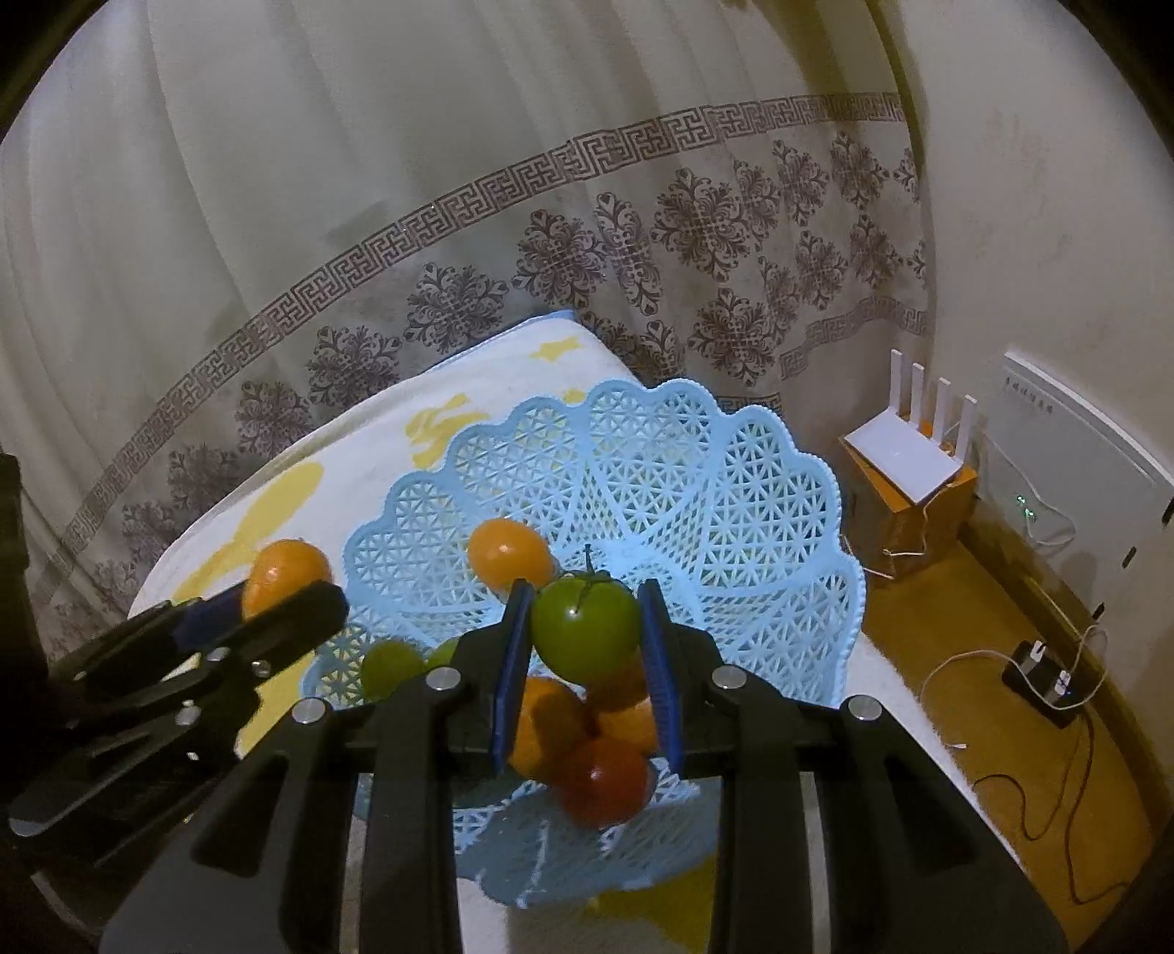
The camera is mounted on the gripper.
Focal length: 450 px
Operator: need width of the green tomato
Measure in cm. Reply in plain English.
Robot: The true width of the green tomato is 2.9 cm.
Operator: How much distance separates the camera from the cream curtain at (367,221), in cm? Reply in plain English.
Robot: The camera's distance to the cream curtain comes out to 43.5 cm.
Operator: Work out how far the green tomato at (585,635) is from the cream curtain. Measure in cm. Reply in plain English.
Robot: In the real scene, the green tomato and the cream curtain are separated by 54.8 cm, point to point.
Operator: Which is the more distant of the green tomato and the small orange fruit? Reply in plain English.
Robot: Given the green tomato and the small orange fruit, the farther one from the lens is the small orange fruit.
